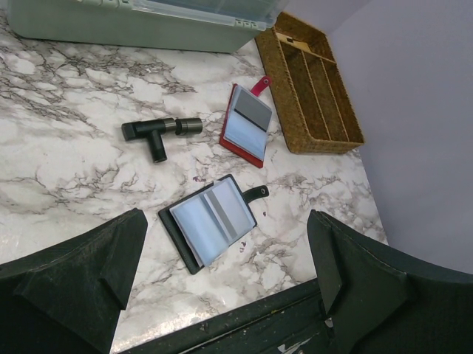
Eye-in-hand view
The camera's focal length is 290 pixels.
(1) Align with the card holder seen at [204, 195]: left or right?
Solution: left
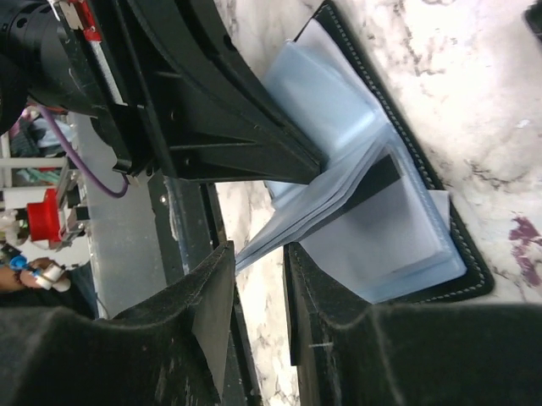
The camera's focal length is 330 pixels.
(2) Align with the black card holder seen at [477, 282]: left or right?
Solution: right
